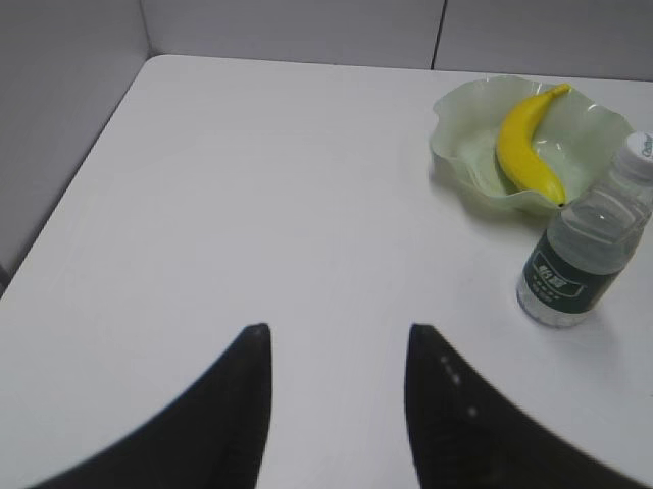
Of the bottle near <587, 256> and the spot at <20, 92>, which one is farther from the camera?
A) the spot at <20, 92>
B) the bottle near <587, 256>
A
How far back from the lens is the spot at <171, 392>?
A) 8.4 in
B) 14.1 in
B
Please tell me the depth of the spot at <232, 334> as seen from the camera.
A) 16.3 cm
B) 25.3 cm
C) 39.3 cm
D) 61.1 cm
C
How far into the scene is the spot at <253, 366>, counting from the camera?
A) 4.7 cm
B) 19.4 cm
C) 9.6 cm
C
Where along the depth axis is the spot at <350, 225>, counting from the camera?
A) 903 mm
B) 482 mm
B
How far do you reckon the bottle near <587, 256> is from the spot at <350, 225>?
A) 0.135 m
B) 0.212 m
B
